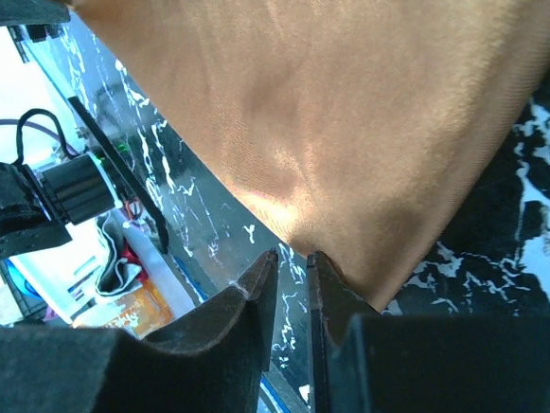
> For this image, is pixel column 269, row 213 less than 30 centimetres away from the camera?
Yes.
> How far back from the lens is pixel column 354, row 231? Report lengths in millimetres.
117 millimetres.
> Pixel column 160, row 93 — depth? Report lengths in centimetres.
18.8 centimetres.
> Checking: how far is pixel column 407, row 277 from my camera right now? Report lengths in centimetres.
11.0 centimetres.
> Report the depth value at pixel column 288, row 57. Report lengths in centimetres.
10.9 centimetres.
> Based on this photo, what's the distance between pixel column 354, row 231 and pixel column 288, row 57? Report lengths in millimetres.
51 millimetres.
